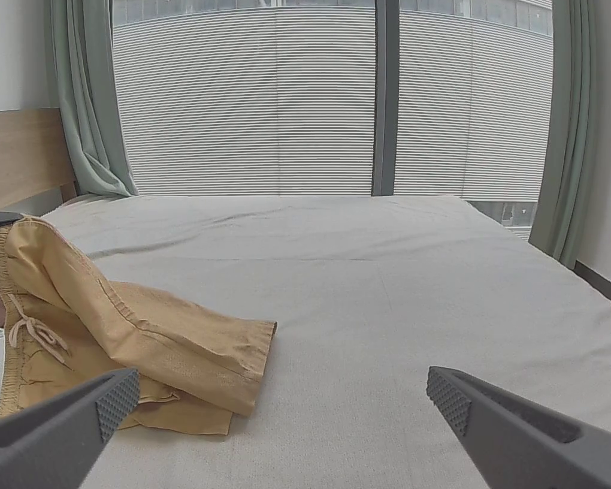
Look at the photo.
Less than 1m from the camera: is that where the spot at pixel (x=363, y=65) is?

Nope

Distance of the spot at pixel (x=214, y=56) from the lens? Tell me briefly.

Roughly 1.28m.

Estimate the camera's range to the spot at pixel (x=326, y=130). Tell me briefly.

Depth: 1.47m.

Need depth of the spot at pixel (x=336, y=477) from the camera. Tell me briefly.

Somewhere near 0.30m.

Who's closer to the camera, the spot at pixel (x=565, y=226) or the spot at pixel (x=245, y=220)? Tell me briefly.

I'd say the spot at pixel (x=245, y=220).

